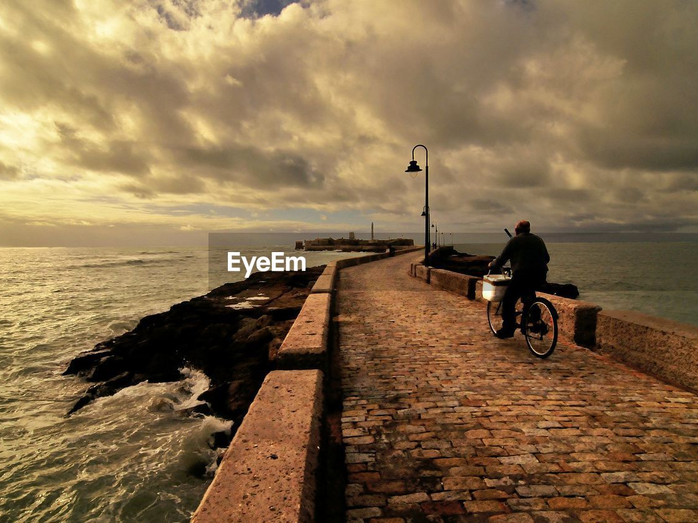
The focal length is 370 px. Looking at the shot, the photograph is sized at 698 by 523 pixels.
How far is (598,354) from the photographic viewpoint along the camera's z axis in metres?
5.59

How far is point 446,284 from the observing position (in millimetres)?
12701

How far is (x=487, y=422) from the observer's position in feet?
11.5

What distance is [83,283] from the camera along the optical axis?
3725 cm

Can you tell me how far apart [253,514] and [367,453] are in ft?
4.13

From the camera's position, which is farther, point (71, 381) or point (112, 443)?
point (71, 381)

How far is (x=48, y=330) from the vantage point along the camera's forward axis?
16.6 meters

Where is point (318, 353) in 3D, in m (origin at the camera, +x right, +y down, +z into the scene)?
(-0.37, 1.12, 4.39)

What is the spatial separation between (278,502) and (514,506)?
154cm

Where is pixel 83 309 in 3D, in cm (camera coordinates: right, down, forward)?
(-1642, 303, 2170)

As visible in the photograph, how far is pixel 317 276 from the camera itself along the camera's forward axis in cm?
2222

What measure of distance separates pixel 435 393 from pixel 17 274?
69600 mm

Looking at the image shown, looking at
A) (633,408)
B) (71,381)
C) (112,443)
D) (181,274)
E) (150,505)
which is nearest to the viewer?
(633,408)

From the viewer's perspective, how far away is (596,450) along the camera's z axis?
10.1ft

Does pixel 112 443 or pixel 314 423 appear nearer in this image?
pixel 314 423

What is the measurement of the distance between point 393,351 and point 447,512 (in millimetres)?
3359

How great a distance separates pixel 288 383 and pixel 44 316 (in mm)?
23239

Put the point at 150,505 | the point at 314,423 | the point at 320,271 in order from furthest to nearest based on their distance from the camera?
the point at 320,271 → the point at 150,505 → the point at 314,423

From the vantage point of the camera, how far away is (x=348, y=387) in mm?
4324

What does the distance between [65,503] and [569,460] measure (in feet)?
21.3

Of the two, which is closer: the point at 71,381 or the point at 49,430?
the point at 49,430

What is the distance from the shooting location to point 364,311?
360 inches

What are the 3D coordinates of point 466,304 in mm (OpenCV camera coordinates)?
(3053, 1160, 9807)
